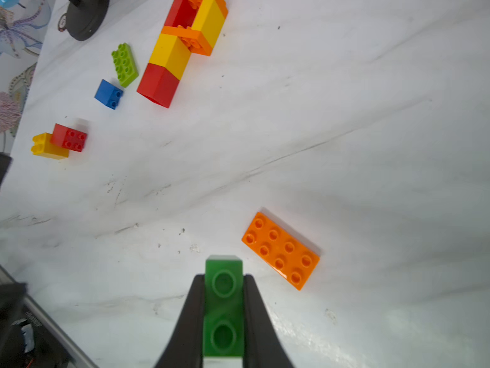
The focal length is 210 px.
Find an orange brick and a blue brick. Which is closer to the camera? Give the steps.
Orange brick: at (292, 259), depth ~ 18.8 cm
Blue brick: at (109, 93), depth ~ 32.2 cm
Depths: 18.8 < 32.2
Closer: orange brick
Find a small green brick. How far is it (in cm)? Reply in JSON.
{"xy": [127, 73], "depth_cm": 32.1}
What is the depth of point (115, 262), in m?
0.287
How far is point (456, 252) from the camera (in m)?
0.149
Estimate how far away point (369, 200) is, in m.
0.176
